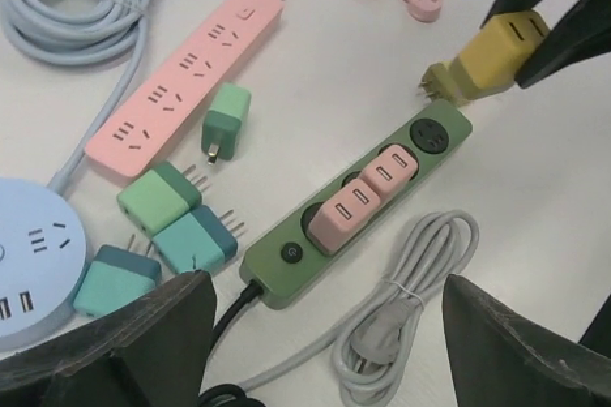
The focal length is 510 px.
Input: If a cursor moved straight across the picture from right to left, would it pass the green power strip before the yellow plug?
Output: no
Input: After rotating the image 180 degrees, does the green power strip appear to the left of the yellow plug?
Output: no
Input: Sweeping a ruler's edge bottom-to-top across the picture, which object does it meet first, the yellow plug or the green power strip?
Output: the green power strip
Input: If this image loads line by line from the top down, which of the green power strip or the yellow plug appears on screen first?
Output: the yellow plug
